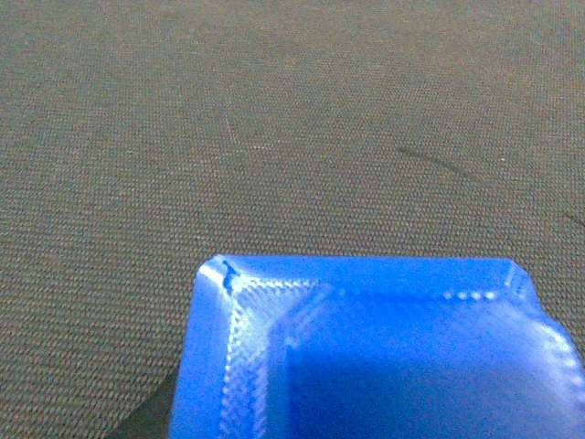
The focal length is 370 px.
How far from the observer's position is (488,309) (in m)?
0.060

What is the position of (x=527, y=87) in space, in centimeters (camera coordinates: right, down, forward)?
(12.2, -7.6, 19.7)

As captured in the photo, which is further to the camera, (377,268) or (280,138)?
(280,138)

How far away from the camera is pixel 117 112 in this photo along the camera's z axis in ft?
0.574

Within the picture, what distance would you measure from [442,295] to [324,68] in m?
0.171

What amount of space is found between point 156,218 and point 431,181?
0.368 feet

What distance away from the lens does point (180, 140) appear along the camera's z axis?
0.165 meters

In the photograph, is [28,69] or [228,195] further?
[28,69]

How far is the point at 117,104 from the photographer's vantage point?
179 millimetres

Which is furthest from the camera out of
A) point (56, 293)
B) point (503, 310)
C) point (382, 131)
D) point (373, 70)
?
point (373, 70)

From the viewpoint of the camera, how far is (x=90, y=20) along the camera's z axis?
22.4 cm

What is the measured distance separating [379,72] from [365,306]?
0.569 ft

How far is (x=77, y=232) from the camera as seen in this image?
137mm

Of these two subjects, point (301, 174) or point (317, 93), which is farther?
point (317, 93)

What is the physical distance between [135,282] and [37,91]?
0.129 metres

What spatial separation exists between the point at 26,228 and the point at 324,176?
11.6cm

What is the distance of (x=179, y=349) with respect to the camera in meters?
0.115

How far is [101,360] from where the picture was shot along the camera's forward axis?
0.112m

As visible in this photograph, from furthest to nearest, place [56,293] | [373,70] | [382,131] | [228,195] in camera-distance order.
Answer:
[373,70], [382,131], [228,195], [56,293]

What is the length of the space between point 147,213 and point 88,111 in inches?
2.91

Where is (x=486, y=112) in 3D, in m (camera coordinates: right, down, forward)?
(0.092, -0.058, 0.182)

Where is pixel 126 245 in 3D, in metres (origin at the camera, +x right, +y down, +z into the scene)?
(-0.063, 0.006, 0.134)

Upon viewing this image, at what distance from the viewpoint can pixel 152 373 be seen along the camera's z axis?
110 mm
